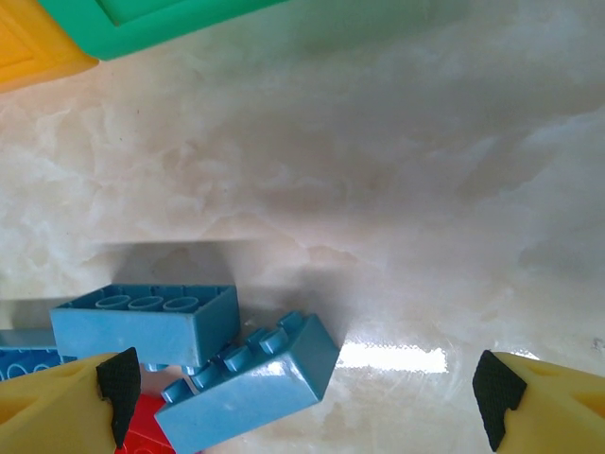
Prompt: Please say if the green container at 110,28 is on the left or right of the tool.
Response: left

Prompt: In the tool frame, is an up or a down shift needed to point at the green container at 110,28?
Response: up

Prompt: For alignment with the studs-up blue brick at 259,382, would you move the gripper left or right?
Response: left

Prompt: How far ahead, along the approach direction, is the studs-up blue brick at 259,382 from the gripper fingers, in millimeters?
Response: 18 millimeters

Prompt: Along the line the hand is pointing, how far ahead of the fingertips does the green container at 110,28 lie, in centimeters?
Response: 5.4 centimeters

